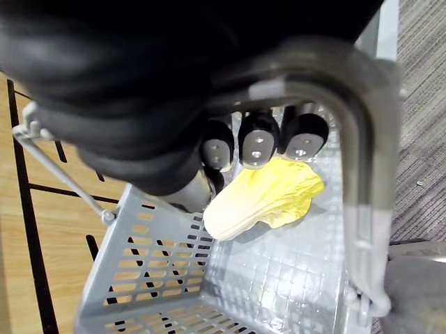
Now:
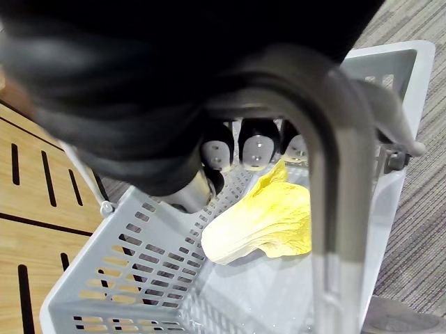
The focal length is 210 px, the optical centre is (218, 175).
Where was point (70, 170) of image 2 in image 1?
hidden
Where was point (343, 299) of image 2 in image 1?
on the gripper
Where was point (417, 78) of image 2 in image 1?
out of view
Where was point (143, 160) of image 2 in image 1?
on the gripper
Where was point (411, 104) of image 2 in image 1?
out of view
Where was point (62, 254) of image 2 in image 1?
hidden
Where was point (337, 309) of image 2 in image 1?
on the gripper
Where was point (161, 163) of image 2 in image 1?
on the gripper
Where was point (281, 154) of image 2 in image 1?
on the gripper
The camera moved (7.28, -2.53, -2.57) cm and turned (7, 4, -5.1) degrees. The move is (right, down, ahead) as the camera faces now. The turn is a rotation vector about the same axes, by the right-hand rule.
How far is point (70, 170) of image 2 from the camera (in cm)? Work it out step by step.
Match in image 1: hidden, so can't triangulate
Estimated depth ≈ 90.6 cm
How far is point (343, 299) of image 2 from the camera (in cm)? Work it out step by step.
Match in image 1: it moves with the camera, so can't triangulate
Estimated depth ≈ 7.0 cm
